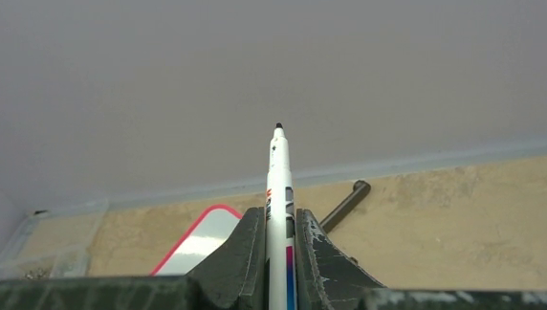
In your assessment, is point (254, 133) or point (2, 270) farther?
point (2, 270)

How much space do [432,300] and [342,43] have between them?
1.989 feet

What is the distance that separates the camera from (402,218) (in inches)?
26.78

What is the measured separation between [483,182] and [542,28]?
257 millimetres

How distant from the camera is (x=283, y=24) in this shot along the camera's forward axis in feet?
1.941

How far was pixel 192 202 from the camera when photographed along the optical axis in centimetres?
84.0

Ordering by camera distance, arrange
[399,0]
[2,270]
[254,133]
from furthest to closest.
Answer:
[2,270] → [254,133] → [399,0]

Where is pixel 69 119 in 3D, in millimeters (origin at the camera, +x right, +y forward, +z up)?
(-370, 760, 65)

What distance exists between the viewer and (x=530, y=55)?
0.593 meters

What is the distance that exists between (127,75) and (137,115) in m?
0.085

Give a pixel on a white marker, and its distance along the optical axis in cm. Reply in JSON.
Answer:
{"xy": [278, 176], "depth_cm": 15.7}

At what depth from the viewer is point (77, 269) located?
2.524 ft

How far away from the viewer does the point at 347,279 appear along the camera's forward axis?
8.2cm

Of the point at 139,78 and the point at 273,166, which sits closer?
the point at 273,166

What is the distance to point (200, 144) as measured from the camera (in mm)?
779

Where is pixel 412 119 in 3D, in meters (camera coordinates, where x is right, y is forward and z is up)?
(0.237, 0.697, 0.061)

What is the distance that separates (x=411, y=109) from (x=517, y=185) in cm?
21.3

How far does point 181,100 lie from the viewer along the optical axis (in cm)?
71.0
